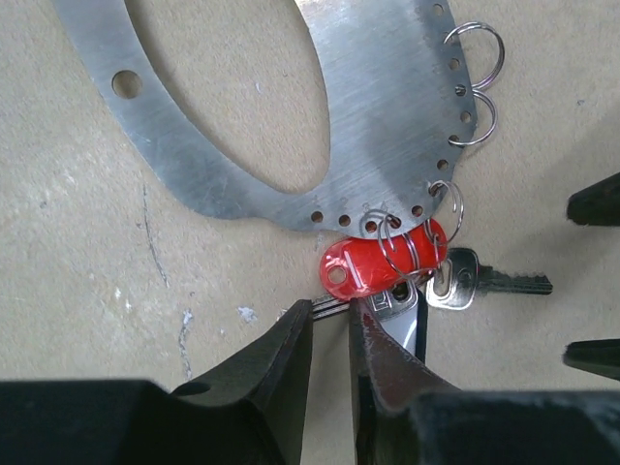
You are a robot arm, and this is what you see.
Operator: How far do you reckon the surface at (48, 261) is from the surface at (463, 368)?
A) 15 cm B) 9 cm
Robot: A
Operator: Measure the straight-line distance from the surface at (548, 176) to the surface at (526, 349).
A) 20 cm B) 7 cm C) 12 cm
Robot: B
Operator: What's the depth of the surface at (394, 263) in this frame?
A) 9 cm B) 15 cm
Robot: B
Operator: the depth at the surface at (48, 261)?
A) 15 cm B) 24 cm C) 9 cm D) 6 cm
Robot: A
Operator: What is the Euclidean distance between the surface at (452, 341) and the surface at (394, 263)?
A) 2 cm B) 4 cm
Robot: B
